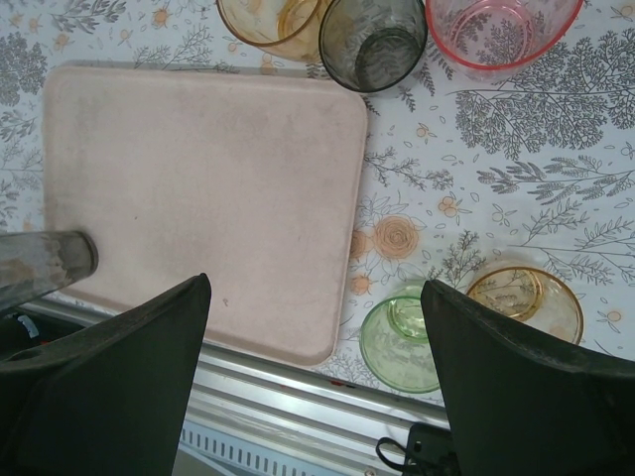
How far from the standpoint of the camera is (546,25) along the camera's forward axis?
0.288 meters

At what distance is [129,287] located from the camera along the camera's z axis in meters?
0.453

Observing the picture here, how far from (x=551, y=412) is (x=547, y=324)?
27.5cm

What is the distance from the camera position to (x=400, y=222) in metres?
0.344

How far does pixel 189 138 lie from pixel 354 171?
17.8cm

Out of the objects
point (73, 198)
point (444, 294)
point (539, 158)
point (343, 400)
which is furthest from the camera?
point (73, 198)

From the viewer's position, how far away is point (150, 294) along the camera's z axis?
1.460 feet

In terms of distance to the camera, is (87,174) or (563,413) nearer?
(563,413)

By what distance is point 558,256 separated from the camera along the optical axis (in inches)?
12.13

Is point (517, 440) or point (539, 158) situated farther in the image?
point (539, 158)

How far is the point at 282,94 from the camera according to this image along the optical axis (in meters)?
0.360

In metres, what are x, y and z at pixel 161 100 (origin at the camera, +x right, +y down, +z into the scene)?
(-0.164, -0.141, 0.403)

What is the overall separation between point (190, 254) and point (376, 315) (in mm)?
223

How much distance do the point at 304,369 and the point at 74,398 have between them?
35.2 cm

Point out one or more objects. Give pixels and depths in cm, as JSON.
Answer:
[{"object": "green tumbler", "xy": [402, 332], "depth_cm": 35.5}, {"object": "short orange tumbler", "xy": [526, 302], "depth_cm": 31.8}]

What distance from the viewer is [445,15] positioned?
11.99 inches

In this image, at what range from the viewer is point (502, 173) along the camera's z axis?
313 millimetres

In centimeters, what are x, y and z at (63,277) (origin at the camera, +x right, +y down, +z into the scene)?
(-28.2, 4.5, 42.7)
